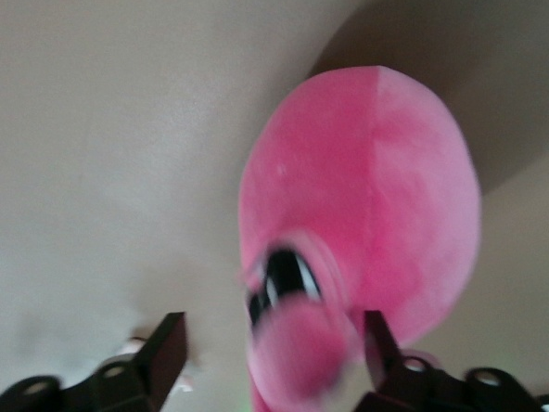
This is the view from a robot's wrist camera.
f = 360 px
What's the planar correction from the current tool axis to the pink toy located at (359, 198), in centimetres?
right: 3.8 and up: 5.7
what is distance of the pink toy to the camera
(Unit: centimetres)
15.9
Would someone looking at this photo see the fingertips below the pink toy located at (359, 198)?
yes
